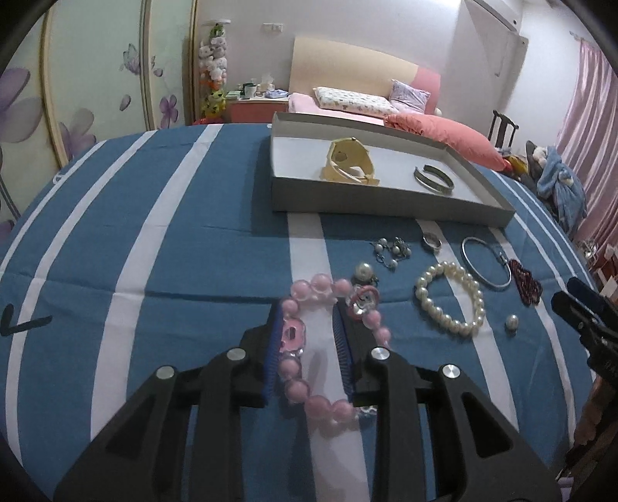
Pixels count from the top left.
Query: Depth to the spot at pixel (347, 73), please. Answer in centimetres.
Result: 164.0 cm
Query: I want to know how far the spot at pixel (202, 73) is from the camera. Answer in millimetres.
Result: 1386 mm
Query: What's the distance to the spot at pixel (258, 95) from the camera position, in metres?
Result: 1.633 m
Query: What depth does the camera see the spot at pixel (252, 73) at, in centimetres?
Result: 159.9 cm
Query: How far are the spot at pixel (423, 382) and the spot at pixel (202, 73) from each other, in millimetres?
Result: 2199 mm
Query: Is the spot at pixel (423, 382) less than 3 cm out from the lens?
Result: No
